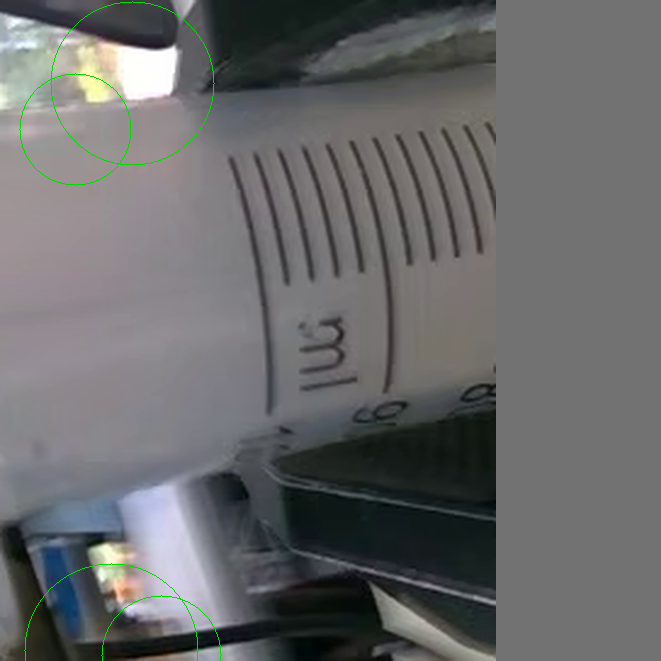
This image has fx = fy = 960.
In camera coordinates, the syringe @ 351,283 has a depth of 75 millimeters.
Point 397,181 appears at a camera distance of 77 millimeters.
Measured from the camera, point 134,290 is 72 millimeters away.
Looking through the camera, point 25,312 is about 71 millimeters away.
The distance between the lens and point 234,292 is 73 millimeters.
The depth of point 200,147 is 76 millimeters.
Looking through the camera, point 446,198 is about 77 millimeters away.
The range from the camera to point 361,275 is 75 millimeters.
